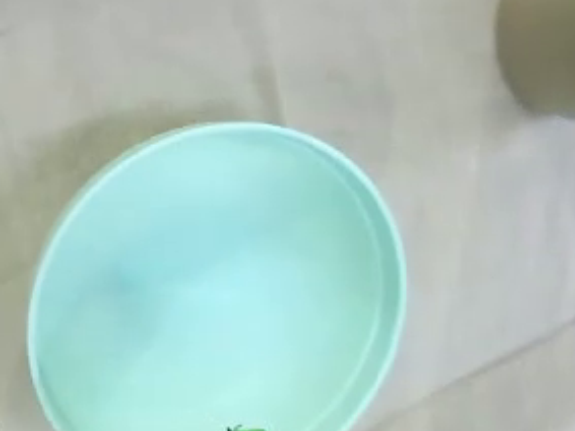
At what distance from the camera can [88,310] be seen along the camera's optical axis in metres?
0.227

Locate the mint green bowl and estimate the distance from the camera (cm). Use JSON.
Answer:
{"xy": [214, 308], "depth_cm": 25.0}

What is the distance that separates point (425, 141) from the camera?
0.933ft

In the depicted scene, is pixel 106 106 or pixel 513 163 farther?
pixel 513 163

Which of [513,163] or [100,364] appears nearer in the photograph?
[100,364]

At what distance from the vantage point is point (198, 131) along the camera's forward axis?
0.646 feet

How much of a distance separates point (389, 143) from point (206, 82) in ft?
0.248

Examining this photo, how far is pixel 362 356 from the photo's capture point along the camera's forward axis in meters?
0.234

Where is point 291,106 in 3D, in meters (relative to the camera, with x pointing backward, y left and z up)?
(-0.259, -0.002, 0.038)

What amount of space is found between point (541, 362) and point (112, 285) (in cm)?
20.9

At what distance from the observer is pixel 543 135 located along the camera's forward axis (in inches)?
12.20

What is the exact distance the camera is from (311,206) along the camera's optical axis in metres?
0.234

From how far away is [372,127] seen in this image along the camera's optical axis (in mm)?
274

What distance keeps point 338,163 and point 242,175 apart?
31mm

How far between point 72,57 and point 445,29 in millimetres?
143

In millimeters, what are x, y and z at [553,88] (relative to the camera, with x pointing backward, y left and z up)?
(-274, -105, 50)

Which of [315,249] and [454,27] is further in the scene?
[454,27]

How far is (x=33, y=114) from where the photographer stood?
221 millimetres
